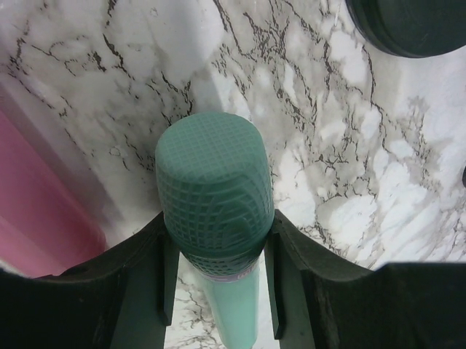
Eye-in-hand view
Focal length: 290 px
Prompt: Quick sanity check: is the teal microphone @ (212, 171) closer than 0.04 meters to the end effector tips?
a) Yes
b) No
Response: b)

